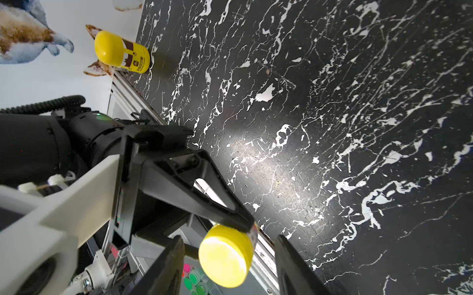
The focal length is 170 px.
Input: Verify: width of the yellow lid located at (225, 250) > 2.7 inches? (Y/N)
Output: N
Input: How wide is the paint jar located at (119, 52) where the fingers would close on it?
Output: 3 inches
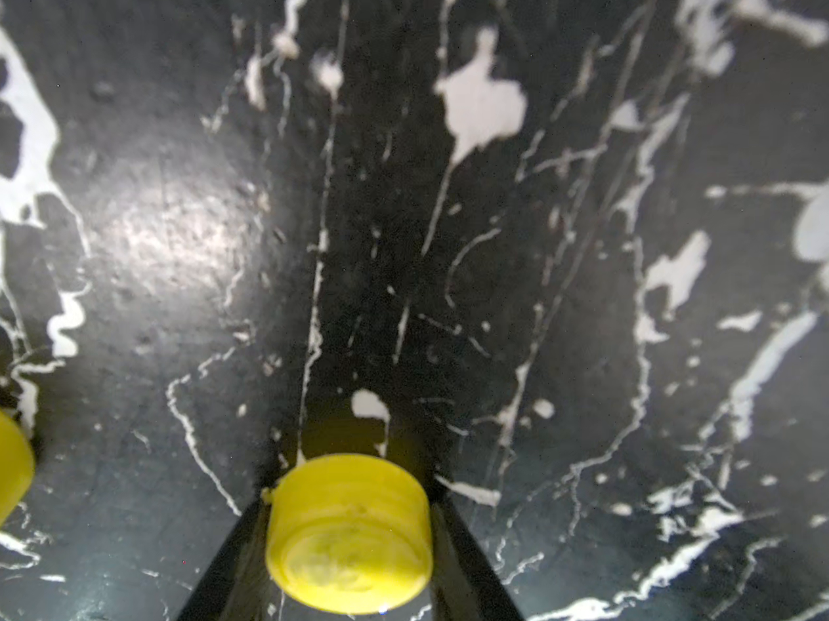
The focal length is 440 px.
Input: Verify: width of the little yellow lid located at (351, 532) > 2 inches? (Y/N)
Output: N
